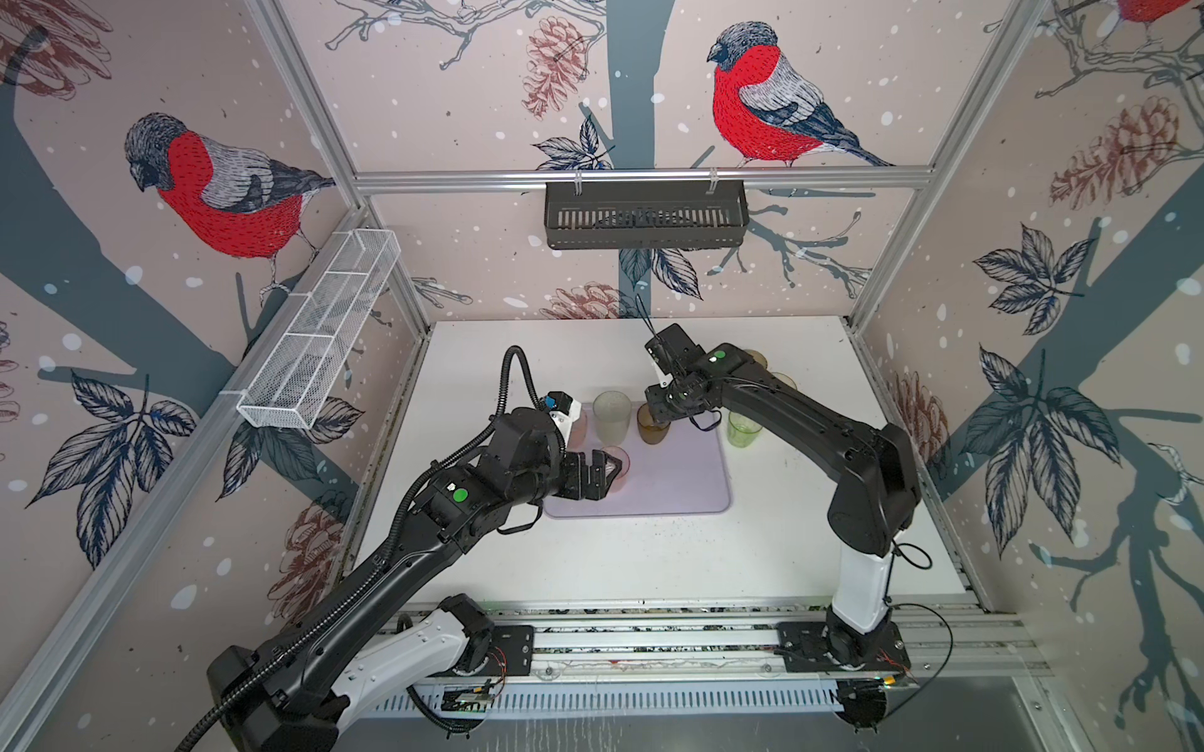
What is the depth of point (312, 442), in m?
0.85
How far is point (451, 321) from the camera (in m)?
1.24
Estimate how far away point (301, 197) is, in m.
0.83
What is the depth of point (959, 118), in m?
0.85
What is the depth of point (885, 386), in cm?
114.7
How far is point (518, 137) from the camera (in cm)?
90.4
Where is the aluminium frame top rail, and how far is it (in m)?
(362, 175), 0.937 m
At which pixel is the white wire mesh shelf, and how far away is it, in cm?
(288, 388), 71.0 cm
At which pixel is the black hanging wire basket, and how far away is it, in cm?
(576, 218), 94.7 cm
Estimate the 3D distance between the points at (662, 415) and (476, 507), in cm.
37.9
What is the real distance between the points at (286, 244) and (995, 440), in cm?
128.3
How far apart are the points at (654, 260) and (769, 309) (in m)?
0.36
